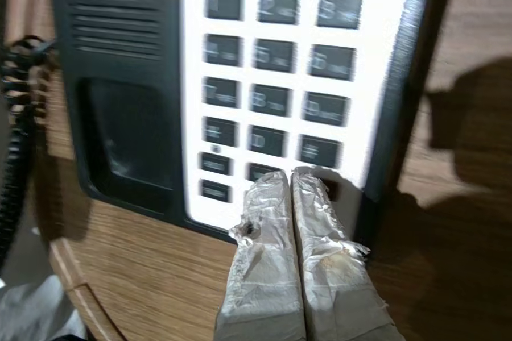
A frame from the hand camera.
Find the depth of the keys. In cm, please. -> 13
